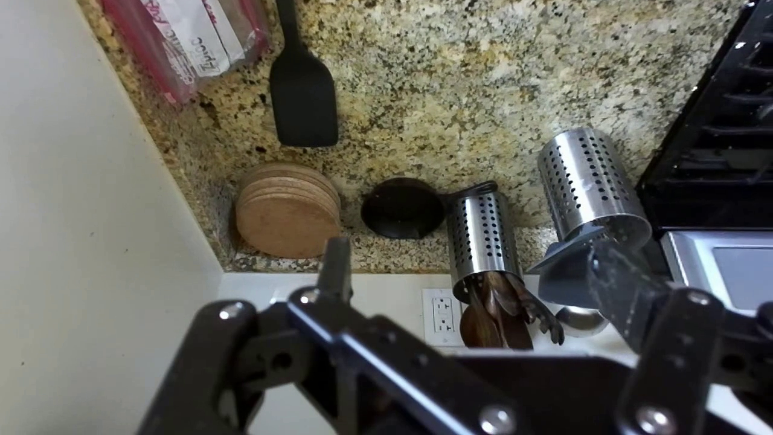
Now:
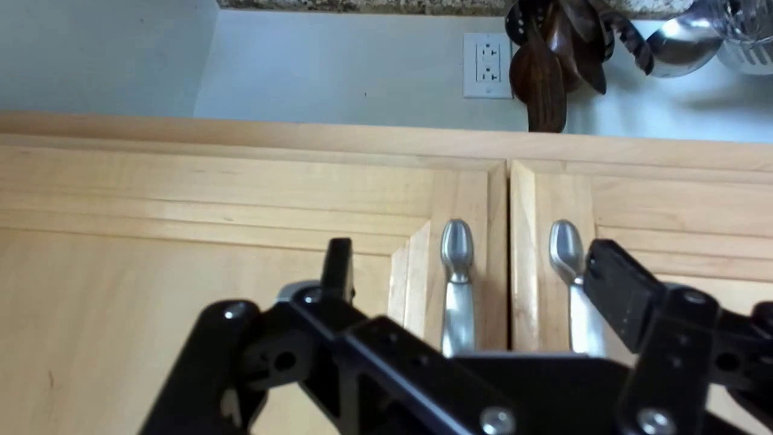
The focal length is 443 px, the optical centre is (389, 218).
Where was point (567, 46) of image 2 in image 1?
[500, 318]
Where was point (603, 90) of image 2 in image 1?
hidden
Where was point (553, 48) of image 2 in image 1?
[491, 312]
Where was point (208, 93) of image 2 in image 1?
hidden
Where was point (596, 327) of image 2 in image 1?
out of view
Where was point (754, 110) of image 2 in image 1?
hidden
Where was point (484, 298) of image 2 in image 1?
out of view
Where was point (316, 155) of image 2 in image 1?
out of view
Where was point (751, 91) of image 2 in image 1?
hidden
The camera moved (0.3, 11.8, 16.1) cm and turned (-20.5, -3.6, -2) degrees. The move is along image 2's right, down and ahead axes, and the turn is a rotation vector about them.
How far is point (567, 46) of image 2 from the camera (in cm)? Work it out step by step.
In image 1: (500, 318)
Lens distortion: small
Without the rotation = (500, 318) rotated by (20.5, 3.6, 2) degrees = (527, 162)
Disparity in y = 162 - 46 = 116 px
Pixels from centre = 162 - 218 = -56 px
Depth = (focal length * move down - pixels from centre * move ahead) / disparity = (443 * 11.8 - (-56) * 16.1) / 116 = (5227.4 - (-901.6)) / 116 = 6129 / 116 = 52.8 cm
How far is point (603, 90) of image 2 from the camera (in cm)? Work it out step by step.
In image 1: hidden, so can't triangulate
Estimated depth ~ 51.4 cm
